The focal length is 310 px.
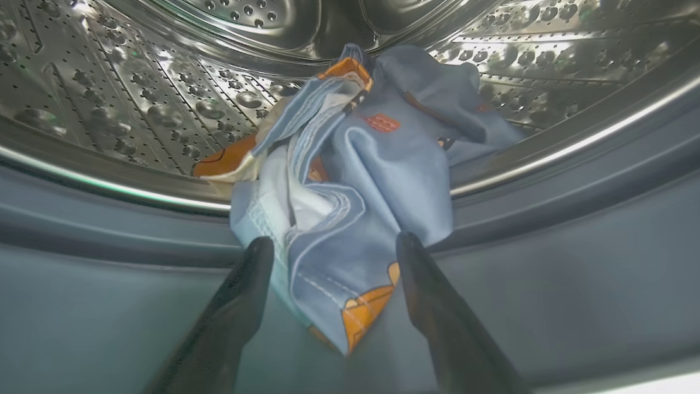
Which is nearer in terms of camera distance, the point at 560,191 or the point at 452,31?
the point at 560,191

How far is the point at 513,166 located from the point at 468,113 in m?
0.04

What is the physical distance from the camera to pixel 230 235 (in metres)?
0.10

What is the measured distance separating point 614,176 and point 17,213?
0.20 metres

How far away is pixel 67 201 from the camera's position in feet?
0.32

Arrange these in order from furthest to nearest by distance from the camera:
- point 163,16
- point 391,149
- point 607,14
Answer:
point 163,16, point 607,14, point 391,149

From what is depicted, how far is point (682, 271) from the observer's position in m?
0.09

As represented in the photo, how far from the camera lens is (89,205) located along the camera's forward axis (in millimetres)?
103

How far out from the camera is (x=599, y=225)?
11.5 cm

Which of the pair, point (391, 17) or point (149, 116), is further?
point (391, 17)

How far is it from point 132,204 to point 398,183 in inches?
3.83

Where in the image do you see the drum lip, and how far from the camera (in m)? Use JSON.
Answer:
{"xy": [98, 184], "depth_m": 0.107}

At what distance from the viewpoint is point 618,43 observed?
21.8 centimetres

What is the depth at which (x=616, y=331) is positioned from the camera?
0.10 metres

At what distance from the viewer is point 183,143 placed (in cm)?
26.5

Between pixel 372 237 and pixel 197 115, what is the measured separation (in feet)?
0.85

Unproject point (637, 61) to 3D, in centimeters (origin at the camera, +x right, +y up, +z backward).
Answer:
(19.9, 9.4, -20.7)

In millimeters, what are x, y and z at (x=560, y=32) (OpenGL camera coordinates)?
(178, 139, -255)
